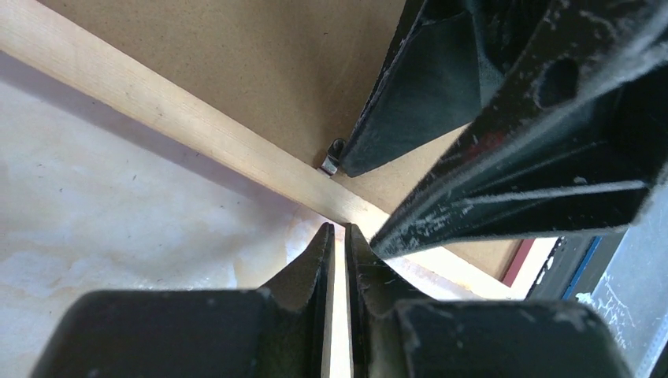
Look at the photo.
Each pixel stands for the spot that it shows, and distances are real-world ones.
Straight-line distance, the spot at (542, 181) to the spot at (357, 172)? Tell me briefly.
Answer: 7.4 centimetres or so.
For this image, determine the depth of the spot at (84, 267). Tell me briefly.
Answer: 11.6 centimetres or so.
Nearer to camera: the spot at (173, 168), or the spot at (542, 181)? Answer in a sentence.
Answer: The spot at (542, 181) is nearer the lens.
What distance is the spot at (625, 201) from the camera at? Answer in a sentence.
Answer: That's 9.4 centimetres.
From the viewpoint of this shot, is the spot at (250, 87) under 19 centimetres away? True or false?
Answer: true
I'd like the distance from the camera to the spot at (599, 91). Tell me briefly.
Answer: Around 6.1 centimetres.
